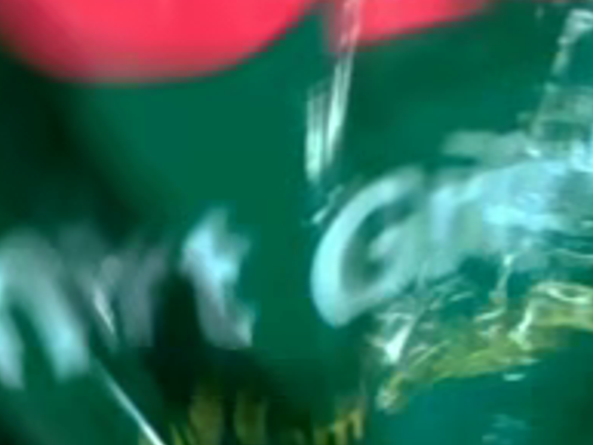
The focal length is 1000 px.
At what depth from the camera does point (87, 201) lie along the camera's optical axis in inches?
3.34

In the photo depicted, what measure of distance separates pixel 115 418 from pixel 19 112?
1.09 inches

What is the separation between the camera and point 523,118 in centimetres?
8.9

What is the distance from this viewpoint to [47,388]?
8.5 centimetres

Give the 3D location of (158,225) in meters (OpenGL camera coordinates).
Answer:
(-0.012, 0.000, -0.086)

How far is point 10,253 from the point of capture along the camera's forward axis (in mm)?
83

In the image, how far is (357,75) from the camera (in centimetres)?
8.5

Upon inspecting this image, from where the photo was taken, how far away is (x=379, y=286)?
3.53 inches

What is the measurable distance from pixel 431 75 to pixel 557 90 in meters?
0.012

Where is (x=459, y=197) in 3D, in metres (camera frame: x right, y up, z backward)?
(0.014, 0.002, -0.089)

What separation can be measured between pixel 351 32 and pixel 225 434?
0.037 m

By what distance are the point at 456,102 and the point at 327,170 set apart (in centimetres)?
1.3

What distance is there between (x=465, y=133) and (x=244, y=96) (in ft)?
0.065

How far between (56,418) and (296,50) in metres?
0.038

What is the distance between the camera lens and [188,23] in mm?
83

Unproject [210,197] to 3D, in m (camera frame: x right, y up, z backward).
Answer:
(-0.007, 0.002, -0.086)

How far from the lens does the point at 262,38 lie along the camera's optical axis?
84 millimetres

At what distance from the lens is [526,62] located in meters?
0.087
